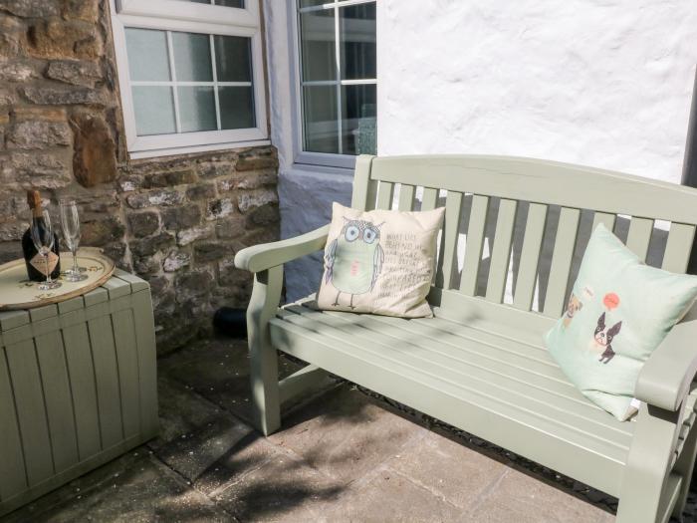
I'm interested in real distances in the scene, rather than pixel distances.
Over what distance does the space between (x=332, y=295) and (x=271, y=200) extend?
1.34m

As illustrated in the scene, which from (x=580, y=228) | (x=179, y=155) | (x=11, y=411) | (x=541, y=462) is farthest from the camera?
(x=179, y=155)

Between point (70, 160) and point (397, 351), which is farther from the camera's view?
point (70, 160)

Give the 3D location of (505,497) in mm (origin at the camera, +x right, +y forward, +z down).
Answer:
(548, 2004, 825)

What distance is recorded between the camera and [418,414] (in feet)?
8.32

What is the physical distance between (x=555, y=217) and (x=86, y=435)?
2.00 meters

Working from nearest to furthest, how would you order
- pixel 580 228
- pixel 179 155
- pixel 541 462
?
pixel 541 462 → pixel 580 228 → pixel 179 155

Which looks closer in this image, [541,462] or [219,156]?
[541,462]

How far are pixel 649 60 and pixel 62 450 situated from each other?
2.49 m

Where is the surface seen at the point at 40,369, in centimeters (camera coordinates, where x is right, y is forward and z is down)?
(-104, 194, 36)

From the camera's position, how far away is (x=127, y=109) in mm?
2799

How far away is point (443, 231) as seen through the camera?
237 cm

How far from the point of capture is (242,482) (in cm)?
211

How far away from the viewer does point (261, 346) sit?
2270 mm

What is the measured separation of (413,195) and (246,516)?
4.63 ft

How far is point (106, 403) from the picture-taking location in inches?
84.9

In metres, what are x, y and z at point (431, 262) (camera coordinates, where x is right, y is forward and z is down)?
(0.33, 2.28, 0.00)

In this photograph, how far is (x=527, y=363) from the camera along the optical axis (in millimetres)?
1877

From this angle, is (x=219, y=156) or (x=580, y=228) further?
(x=219, y=156)

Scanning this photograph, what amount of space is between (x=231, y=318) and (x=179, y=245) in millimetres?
508

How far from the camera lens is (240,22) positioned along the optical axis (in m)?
3.18

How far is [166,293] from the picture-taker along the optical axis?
3.09m

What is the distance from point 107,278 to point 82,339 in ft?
0.80
